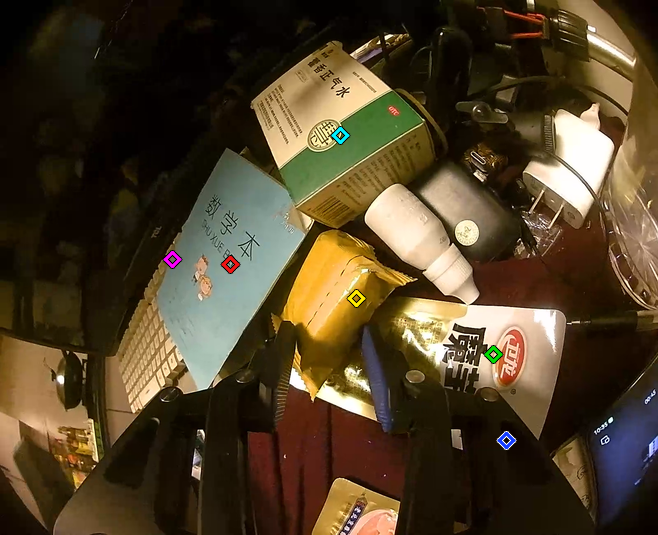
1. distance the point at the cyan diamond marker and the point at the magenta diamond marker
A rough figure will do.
Approx. 20 cm
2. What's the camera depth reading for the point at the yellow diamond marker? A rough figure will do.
Approx. 10 cm
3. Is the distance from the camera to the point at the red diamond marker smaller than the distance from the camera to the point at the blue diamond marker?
No
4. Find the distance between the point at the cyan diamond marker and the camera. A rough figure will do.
Approx. 10 cm
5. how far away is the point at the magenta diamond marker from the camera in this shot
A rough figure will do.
Approx. 21 cm
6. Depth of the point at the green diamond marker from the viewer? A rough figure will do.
Approx. 9 cm
